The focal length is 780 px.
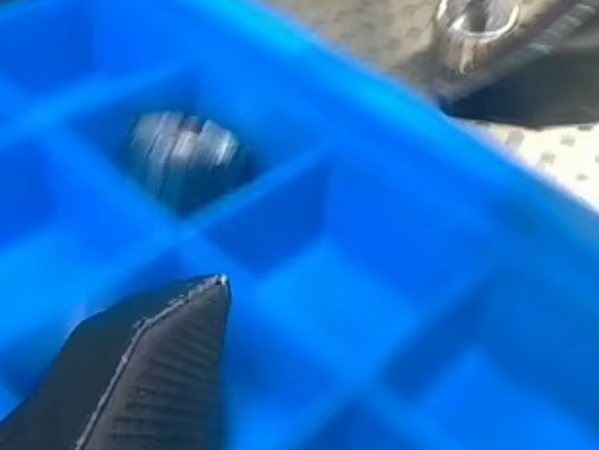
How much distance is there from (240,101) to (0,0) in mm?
100

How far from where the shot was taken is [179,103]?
9.40 inches

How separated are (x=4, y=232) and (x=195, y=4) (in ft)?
0.269

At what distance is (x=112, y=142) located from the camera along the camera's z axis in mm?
229

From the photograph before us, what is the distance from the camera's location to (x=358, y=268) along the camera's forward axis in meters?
0.215

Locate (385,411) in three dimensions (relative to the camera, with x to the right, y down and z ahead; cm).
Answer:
(1.8, 3.8, 15.6)

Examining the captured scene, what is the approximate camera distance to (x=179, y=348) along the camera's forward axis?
8.9 cm

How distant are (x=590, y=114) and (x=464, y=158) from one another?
6.8 cm

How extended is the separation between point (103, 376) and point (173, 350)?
0.55 inches

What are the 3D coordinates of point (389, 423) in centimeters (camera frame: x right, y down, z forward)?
(1.9, 4.1, 15.6)

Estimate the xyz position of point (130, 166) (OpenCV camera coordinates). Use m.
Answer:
(-0.046, -0.016, 0.224)

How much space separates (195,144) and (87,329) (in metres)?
0.145

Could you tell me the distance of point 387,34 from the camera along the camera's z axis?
0.349m

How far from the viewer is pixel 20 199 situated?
0.707 feet

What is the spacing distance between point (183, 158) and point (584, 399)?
12.5 cm

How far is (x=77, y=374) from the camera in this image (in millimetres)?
76

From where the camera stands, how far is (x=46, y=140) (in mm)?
211

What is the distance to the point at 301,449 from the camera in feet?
0.506
